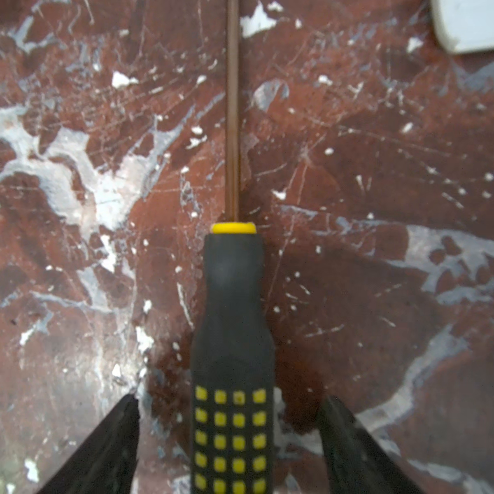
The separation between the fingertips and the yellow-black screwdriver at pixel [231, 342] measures 3.1 centimeters.
